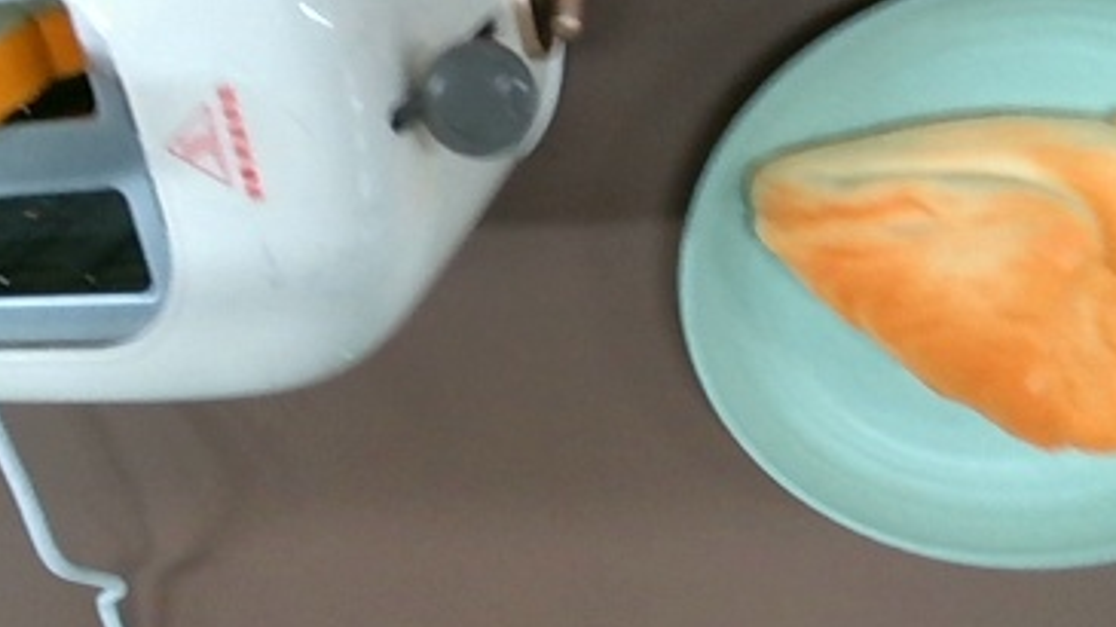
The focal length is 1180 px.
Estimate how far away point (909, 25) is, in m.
0.328
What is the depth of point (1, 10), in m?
0.259
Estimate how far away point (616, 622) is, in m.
0.481
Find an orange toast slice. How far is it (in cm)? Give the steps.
Position in the image: (1001, 246)
Opposite edges: (966, 120), (966, 402)
Span in pixels = 402 − 120 = 282 px
Real span ≈ 8.2 cm
Distance = focal length × real span ÷ span in pixels = 1180 × 8.2 ÷ 282 = 34.3 cm
